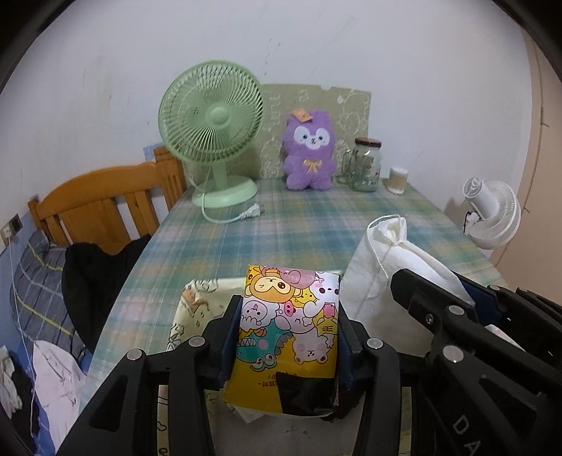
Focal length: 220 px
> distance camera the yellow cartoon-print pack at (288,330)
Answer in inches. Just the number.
3.5
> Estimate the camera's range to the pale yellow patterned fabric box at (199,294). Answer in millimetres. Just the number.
161
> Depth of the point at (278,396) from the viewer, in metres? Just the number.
0.072
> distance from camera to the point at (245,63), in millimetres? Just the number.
411
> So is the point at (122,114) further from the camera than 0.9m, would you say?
no
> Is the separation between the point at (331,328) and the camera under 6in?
yes
